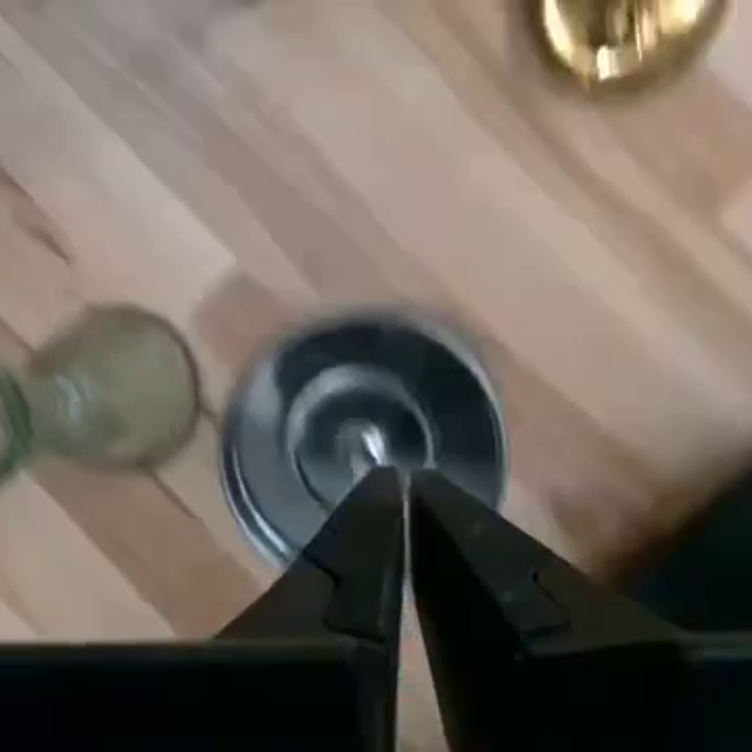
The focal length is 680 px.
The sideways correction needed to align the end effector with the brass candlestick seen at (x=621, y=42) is 80 mm to the right.
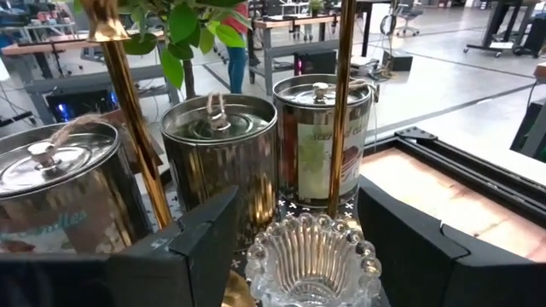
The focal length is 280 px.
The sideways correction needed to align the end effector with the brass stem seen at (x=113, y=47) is 58 mm to the left.
